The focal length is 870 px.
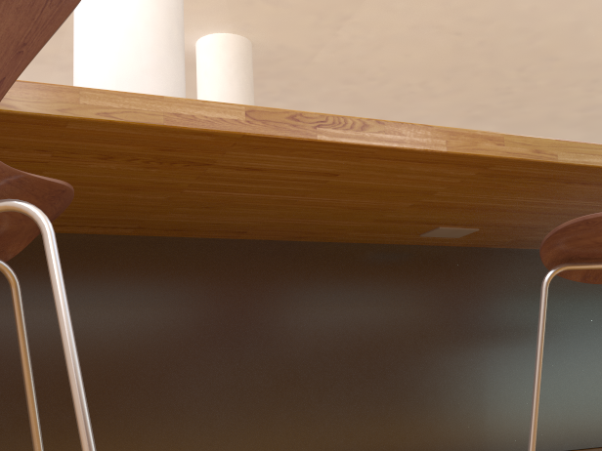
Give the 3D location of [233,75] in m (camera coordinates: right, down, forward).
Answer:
(-0.50, -1.11, 6.47)

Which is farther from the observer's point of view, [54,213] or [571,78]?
[571,78]

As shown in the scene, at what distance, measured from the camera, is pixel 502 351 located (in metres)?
2.30

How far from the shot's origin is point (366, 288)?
7.14 feet

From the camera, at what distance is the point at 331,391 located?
6.81 ft

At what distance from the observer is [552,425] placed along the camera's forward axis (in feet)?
7.57

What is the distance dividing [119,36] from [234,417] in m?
1.84

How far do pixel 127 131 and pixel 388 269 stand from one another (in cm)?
107

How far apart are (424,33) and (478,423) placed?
4.94m

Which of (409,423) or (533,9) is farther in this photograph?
(533,9)

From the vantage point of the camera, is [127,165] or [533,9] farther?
[533,9]

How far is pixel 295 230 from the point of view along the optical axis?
2.01 m

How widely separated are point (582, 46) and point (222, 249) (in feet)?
18.8

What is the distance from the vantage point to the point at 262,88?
24.8 feet

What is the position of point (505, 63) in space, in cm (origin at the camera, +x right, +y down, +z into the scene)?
(174, -138, 725)

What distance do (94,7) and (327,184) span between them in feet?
6.78

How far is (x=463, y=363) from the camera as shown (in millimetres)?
2239

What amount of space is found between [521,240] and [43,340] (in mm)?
1219

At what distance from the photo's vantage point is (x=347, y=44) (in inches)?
269

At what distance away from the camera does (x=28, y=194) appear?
0.91m

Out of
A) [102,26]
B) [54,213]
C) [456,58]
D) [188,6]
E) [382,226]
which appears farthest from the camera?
[456,58]

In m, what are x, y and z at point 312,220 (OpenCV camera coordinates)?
(0.03, -0.01, 1.91)

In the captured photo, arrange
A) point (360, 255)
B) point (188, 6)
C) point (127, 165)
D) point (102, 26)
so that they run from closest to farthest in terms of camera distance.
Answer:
point (127, 165)
point (360, 255)
point (102, 26)
point (188, 6)
